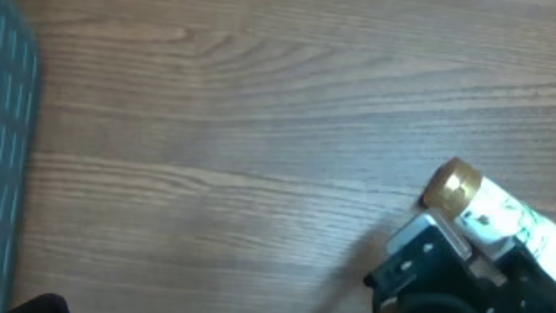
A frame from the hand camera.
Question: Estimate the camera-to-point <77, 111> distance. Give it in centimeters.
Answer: 52.0

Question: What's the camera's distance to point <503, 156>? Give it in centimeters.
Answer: 50.4

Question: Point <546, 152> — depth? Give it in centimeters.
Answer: 50.3

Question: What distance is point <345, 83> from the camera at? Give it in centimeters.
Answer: 51.9

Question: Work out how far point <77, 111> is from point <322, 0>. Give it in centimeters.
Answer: 23.4

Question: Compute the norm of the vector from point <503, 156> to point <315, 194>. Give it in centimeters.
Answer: 17.3

